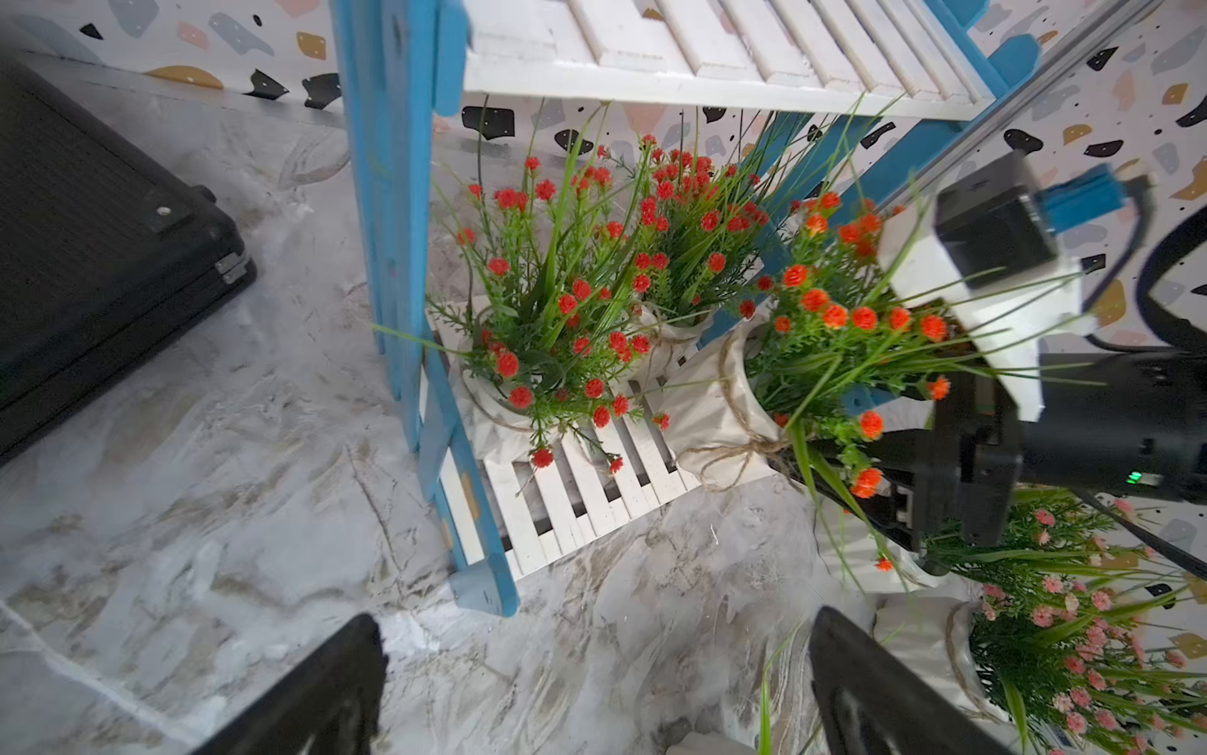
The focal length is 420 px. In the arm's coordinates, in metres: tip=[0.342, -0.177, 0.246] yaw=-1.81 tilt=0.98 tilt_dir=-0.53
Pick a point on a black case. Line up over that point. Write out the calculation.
Black case: at (123, 258)
Where the gripper would land: (466, 619)
Offset right in the image ≈ -0.214 m
Offset up in the image ≈ 0.170 m
Image right, in the arm's axes = (cos(yaw), sin(yaw)) = (cos(-1.81), sin(-1.81)) = (-0.237, -0.972)
Image up, in the arm's axes = (-sin(yaw), cos(yaw)) = (0.972, -0.237)
Move = offset right × image right + offset up × image up = -0.214 × (-0.237, -0.972) + 0.170 × (0.972, -0.237) = (0.216, 0.168) m
Target = tip + move = (0.342, -0.177) + (0.216, 0.168) = (0.558, -0.009) m
Length of the move = √(0.216² + 0.168²) = 0.274 m
Lined up already (within 0.02 m)? 0.274 ≥ 0.02, so no
